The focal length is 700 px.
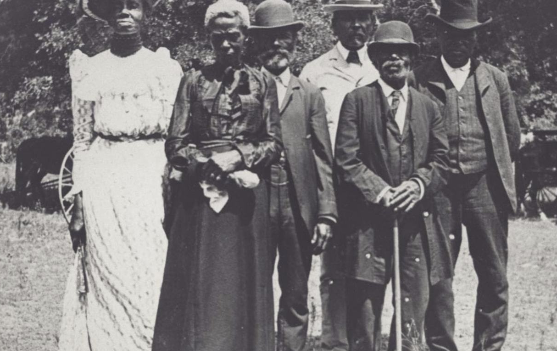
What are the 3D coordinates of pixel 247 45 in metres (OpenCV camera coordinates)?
(-0.47, -1.99, 10.67)

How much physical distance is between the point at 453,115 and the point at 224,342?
7.04ft

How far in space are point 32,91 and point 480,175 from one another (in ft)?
34.7

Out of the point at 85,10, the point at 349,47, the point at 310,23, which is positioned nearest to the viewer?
the point at 85,10

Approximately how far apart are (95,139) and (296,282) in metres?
1.40

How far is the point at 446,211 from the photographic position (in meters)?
4.38

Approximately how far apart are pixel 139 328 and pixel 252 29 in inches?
72.1

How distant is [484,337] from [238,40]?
2.53 m

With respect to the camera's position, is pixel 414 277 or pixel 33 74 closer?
pixel 414 277

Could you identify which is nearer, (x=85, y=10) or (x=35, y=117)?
(x=85, y=10)

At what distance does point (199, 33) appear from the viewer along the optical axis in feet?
39.4

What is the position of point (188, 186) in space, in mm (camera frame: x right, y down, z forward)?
(-426, 53, 3338)

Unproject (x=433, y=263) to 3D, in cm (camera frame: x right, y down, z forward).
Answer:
(93, 53, 419)

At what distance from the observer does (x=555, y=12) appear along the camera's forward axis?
12622 millimetres

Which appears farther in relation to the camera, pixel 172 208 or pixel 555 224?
pixel 555 224

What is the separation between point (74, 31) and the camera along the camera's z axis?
1179cm

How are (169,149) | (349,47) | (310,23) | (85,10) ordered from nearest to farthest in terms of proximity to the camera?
(169,149), (85,10), (349,47), (310,23)

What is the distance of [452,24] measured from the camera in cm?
455

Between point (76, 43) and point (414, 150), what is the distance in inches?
358

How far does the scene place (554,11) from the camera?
41.5 ft

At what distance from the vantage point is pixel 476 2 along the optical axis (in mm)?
4764

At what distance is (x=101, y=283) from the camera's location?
152 inches

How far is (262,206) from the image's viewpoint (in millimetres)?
3433
